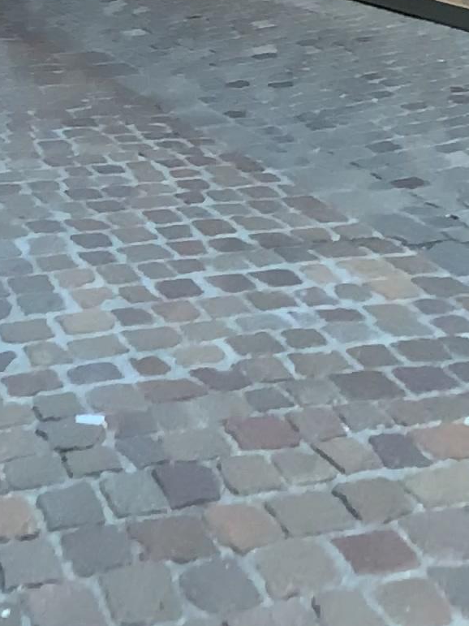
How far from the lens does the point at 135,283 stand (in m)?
3.01

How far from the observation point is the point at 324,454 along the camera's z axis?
234 cm

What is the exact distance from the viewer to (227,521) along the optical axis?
2131mm

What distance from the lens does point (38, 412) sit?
2.42m

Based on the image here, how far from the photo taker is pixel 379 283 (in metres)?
3.11

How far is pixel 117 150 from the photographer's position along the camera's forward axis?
402 cm

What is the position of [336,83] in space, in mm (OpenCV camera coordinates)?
(390, -864, 4882)

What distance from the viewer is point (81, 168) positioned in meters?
3.82

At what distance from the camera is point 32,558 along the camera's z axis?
6.60ft

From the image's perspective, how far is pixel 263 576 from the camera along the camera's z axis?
2008 mm
